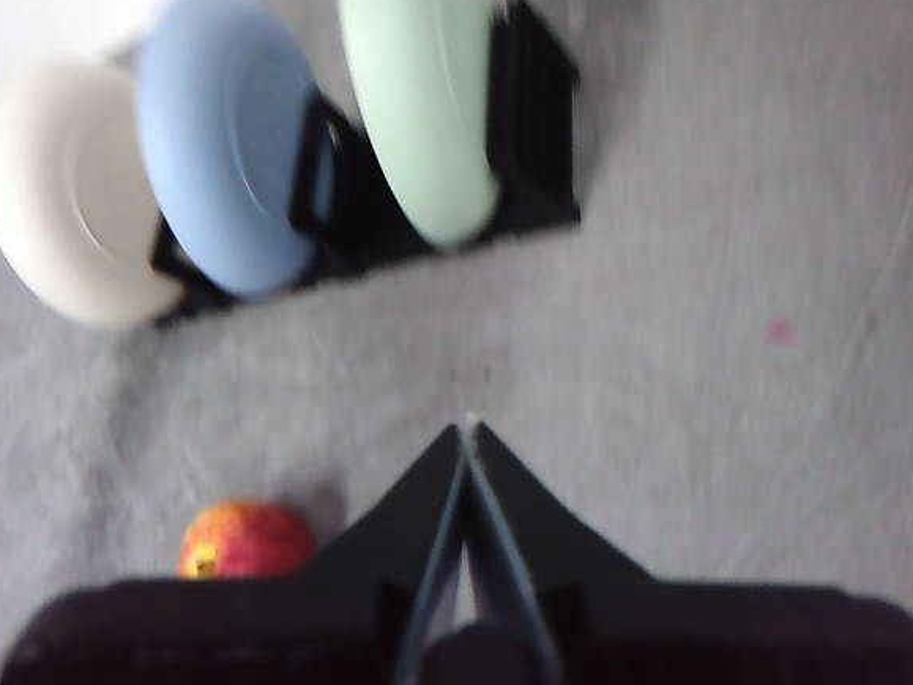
the apple side relative to gripper (left/right): Left
left-right and up-down from the gripper's centerline to the blue plate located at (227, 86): Left by 13.4 centimeters / up by 4.2 centimeters
gripper advance to level with the apple: 20.9 centimeters
the blue plate forward distance from tips along the approach axis: 30.1 centimeters
the apple up/down offset (gripper frame): Down by 19.4 centimeters
